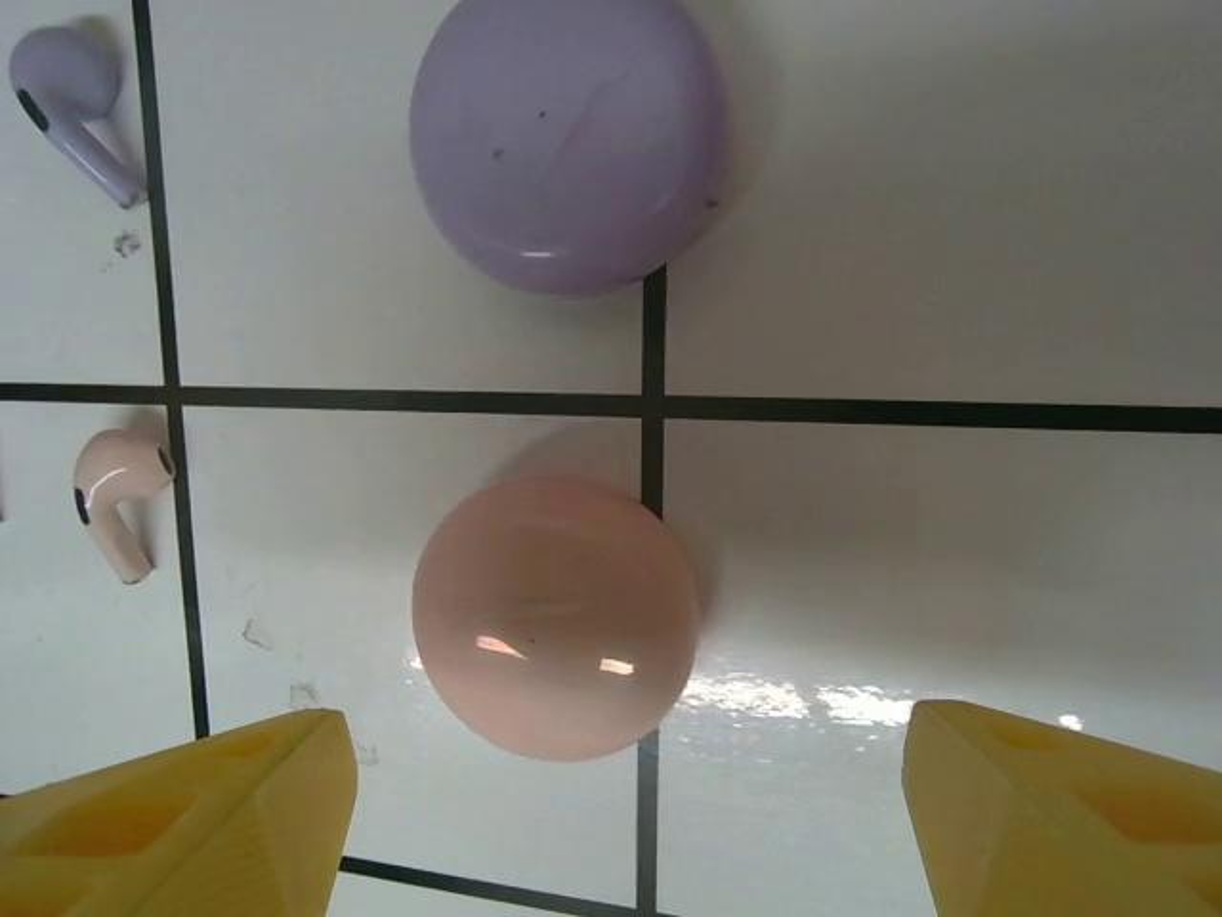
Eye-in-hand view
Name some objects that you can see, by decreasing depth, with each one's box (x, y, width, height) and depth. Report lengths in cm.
1. pink wireless earbud: [74, 430, 100, 155], 14.8 cm
2. purple wireless earbud: [10, 27, 137, 181], 14.1 cm
3. pink round case: [412, 480, 289, 282], 12.0 cm

